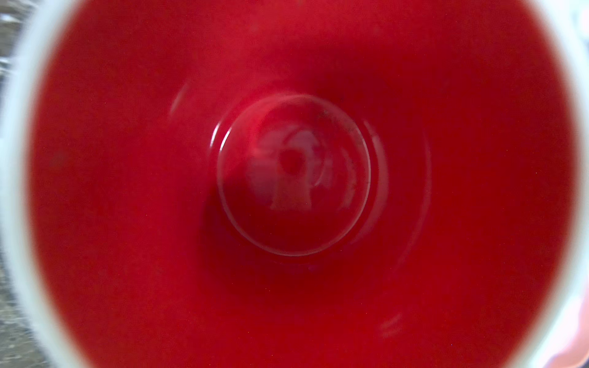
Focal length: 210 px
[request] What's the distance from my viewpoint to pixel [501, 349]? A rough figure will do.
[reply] roughly 5 centimeters
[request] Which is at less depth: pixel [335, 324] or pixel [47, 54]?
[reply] pixel [47, 54]
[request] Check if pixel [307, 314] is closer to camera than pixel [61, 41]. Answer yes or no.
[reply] no
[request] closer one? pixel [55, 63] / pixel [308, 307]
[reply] pixel [55, 63]
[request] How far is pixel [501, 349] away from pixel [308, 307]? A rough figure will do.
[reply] roughly 6 centimeters
